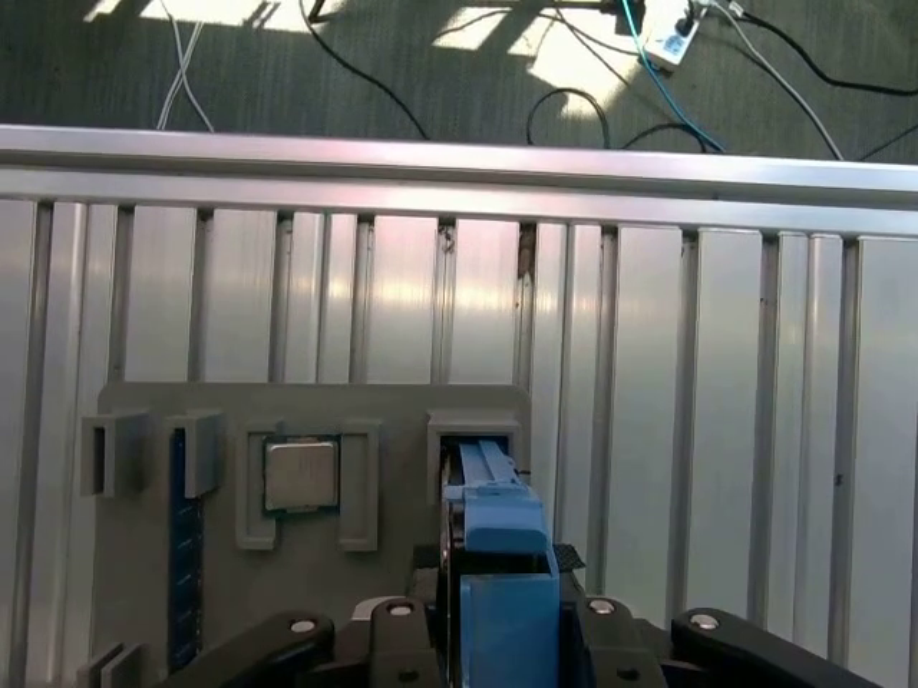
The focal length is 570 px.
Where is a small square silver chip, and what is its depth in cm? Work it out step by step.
Location: (301, 466)
Edges: (264, 475), (337, 475)
Size in pixels = 337 − 264 = 73 px
Physical size ≈ 3.3 cm
Depth = focal length × physical size / size in pixels = 570 × 3.3 / 73 = 25.8 cm
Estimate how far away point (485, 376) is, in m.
0.278
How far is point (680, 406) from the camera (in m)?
0.280
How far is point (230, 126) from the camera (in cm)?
113.1
